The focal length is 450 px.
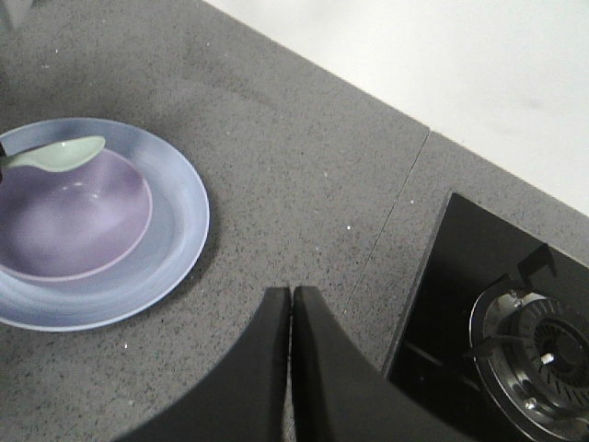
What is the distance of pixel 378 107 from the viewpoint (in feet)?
2.12

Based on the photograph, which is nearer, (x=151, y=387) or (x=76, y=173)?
(x=151, y=387)

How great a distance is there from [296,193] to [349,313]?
0.481 feet

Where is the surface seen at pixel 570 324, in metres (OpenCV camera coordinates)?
(0.267, 0.117, 0.447)

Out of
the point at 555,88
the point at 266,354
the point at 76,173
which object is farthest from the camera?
the point at 555,88

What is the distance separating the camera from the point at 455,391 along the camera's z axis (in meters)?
0.41

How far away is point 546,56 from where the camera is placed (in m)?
0.53

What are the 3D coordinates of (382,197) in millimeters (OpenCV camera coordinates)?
(103, -8, 542)

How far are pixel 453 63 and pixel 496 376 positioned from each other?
1.214 feet

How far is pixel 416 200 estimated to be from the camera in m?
0.56

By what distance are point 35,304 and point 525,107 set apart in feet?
1.86

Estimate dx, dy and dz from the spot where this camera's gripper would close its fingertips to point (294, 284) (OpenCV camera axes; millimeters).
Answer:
(-1, 48, 318)

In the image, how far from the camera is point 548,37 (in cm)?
51.2

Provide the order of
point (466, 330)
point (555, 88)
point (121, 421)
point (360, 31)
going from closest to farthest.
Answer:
1. point (121, 421)
2. point (466, 330)
3. point (555, 88)
4. point (360, 31)

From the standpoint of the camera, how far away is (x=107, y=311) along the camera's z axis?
357 mm

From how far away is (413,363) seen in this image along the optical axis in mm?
417

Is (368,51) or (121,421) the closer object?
(121,421)

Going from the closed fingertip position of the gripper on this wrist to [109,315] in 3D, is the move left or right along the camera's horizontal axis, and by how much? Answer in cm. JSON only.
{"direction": "left", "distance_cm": 14.4}

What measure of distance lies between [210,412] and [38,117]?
0.50 metres

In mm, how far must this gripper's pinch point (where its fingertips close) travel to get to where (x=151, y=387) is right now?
280

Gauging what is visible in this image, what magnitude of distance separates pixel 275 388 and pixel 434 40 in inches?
22.74

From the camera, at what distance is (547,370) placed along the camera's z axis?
16.12 inches

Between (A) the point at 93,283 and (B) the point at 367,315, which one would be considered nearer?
(A) the point at 93,283

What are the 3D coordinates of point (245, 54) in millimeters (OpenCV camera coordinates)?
(-70, -209, 636)

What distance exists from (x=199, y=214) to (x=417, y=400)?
10.08 inches

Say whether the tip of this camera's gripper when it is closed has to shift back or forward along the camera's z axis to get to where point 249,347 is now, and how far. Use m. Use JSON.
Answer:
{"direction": "back", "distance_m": 0.035}

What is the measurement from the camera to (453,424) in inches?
15.44
